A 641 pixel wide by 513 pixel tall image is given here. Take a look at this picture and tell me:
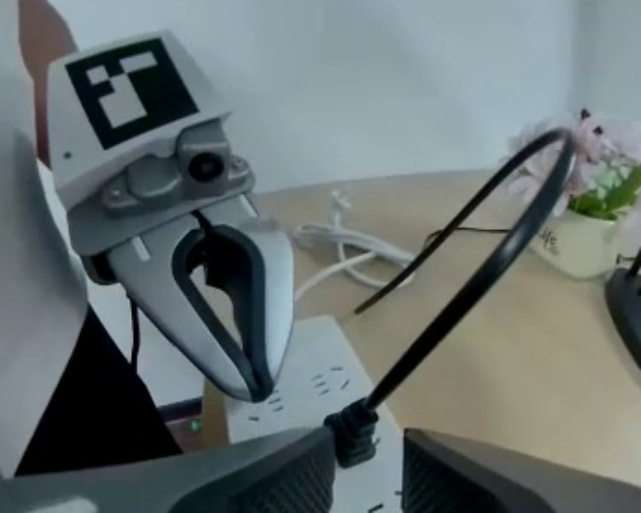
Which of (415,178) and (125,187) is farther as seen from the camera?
(415,178)

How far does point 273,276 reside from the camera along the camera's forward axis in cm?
15.3

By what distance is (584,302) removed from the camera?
8.60 inches

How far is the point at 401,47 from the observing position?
59.9 centimetres

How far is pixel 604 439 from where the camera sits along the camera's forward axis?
0.334 feet

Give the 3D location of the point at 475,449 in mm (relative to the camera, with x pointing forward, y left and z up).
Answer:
(71, -50, -64)

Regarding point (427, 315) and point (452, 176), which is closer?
point (427, 315)

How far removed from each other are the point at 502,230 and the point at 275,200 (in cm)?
45.4

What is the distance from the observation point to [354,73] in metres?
0.614

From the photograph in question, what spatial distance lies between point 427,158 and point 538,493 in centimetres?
81.8

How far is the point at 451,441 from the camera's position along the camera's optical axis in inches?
3.10

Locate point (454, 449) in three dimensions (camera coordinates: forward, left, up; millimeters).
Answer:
(72, -43, -64)

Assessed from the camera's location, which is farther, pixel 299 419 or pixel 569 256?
pixel 569 256

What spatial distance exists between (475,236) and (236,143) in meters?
0.546

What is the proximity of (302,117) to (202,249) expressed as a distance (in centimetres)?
57.1

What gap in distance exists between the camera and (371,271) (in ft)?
1.041

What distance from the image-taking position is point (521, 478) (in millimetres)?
48

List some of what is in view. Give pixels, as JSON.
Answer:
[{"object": "cord", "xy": [478, 284]}, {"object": "plug", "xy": [349, 432]}]
